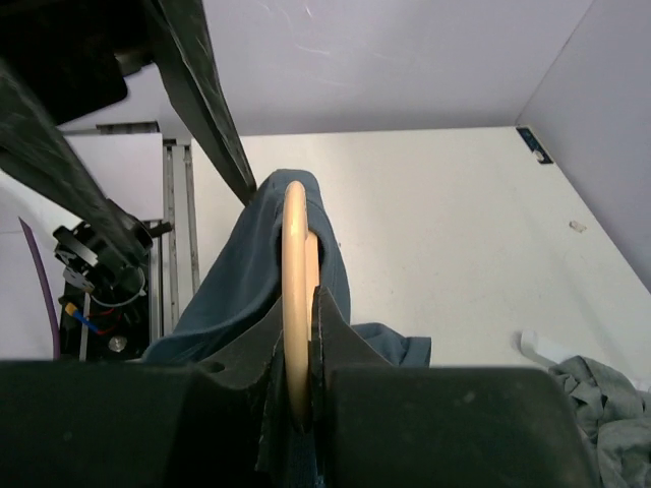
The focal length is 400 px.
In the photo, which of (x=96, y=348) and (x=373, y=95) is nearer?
(x=96, y=348)

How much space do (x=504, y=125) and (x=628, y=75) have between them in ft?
0.851

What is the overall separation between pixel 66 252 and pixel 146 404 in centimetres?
43.1

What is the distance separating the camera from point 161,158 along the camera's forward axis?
0.652 meters

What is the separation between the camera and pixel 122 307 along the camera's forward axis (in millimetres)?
494

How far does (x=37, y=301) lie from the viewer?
49.3 cm

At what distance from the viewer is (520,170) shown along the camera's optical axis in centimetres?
76.9

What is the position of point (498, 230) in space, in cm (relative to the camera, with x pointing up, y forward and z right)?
(3.3, 67.2, 29.3)

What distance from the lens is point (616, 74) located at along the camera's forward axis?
661mm

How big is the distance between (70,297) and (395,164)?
0.547 m

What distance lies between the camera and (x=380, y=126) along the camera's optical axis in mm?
808

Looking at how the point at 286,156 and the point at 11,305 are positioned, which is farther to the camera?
the point at 286,156

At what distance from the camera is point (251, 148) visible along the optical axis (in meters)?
0.697

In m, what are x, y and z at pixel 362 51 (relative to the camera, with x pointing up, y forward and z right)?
(0.331, 0.660, 0.061)

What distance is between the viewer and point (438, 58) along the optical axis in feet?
2.309

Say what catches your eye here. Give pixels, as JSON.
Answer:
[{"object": "t-shirt", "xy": [235, 300]}, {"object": "hanger", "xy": [295, 234]}]

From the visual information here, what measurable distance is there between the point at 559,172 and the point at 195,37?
827 millimetres
